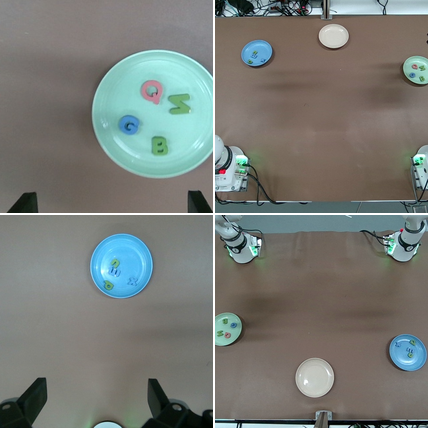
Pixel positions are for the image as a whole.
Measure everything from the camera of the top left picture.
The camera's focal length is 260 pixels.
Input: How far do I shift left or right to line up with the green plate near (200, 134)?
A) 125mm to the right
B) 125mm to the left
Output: A
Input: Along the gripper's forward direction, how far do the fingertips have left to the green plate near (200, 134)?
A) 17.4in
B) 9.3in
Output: B
